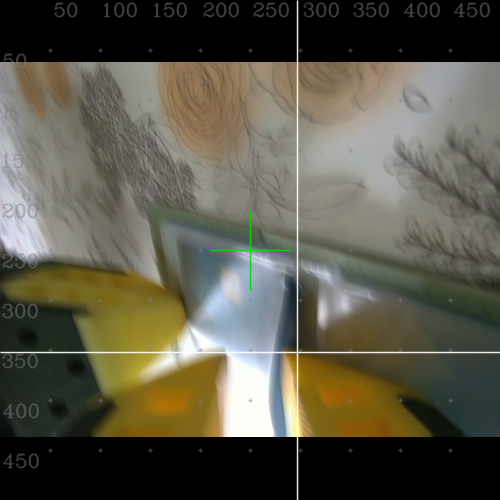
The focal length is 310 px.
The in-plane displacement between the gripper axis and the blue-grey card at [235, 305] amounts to 0.7 cm left and 1.1 cm up.
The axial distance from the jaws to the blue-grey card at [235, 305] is 1.6 cm.
